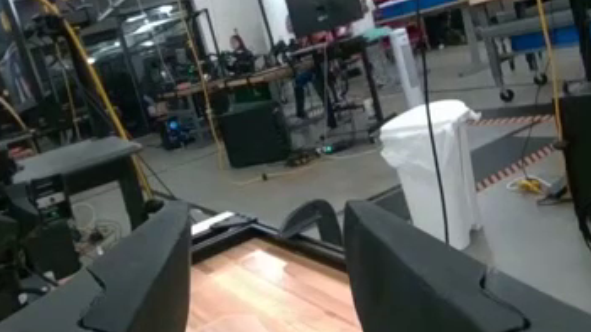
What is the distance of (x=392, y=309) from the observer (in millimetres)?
90

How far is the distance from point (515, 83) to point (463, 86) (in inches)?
23.50

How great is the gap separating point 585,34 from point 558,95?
3.117ft

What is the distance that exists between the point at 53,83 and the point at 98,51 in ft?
14.977

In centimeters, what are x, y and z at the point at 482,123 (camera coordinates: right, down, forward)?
(147.1, -34.8, 459.4)

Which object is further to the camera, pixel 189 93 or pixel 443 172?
pixel 189 93

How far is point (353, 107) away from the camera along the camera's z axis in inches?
206.61

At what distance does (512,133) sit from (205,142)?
3.182 m

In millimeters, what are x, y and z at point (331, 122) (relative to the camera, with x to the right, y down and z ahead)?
(322, -417, 5199)

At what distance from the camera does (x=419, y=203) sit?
262.2 centimetres

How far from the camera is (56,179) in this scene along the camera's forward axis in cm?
113.3

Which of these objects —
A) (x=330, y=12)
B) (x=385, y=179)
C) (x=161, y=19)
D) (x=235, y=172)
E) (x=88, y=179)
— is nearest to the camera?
(x=88, y=179)

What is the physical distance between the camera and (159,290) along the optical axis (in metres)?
0.074

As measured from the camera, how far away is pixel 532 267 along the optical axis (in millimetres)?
2312

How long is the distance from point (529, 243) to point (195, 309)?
2170mm

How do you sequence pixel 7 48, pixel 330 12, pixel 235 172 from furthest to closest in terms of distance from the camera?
pixel 235 172, pixel 330 12, pixel 7 48

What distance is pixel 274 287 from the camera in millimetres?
681

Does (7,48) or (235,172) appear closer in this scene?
(7,48)

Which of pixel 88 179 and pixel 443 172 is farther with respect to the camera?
pixel 443 172

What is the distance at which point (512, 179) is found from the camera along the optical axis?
3310 millimetres

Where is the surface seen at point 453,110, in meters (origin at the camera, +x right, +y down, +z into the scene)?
(0.703, -0.257, 2.579)

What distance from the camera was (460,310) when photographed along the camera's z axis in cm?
7.2

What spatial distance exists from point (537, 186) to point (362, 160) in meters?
1.587
